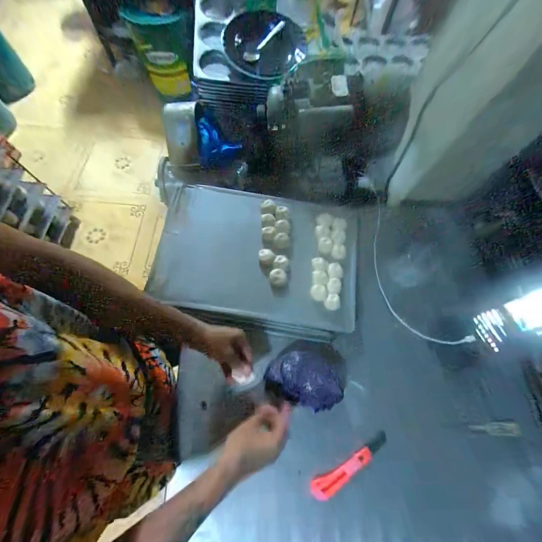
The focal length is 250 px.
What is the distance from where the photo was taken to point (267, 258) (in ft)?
1.993

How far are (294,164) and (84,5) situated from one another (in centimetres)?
234.0

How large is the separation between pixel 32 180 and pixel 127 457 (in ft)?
4.891

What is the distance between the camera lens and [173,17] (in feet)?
3.905

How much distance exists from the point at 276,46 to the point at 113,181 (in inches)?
58.14

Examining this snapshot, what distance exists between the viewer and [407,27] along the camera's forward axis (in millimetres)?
1539

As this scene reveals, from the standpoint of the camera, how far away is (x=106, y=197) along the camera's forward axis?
1649 mm

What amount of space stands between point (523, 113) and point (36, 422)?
930mm

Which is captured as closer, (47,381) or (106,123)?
(47,381)

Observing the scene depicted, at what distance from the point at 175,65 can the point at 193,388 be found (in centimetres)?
183.7

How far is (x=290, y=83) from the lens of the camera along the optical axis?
62.4 centimetres

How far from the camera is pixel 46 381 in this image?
0.738 feet

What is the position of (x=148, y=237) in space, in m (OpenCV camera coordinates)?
(-0.753, -0.206, 1.534)

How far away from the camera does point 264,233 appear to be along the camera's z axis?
0.629m

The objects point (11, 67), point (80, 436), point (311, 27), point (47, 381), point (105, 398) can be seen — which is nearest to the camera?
point (47, 381)

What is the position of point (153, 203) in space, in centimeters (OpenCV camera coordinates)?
(-75.2, -43.1, 159.8)

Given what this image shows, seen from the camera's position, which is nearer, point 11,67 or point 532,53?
point 532,53

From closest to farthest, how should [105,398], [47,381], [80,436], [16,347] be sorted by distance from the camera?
[16,347] → [47,381] → [80,436] → [105,398]

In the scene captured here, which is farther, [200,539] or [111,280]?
[200,539]

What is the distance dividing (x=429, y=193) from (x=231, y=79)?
2.223 ft

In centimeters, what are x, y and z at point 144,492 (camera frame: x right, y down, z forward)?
(-20.9, 36.5, 41.1)

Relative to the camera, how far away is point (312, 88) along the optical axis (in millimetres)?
638

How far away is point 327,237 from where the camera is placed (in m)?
0.624
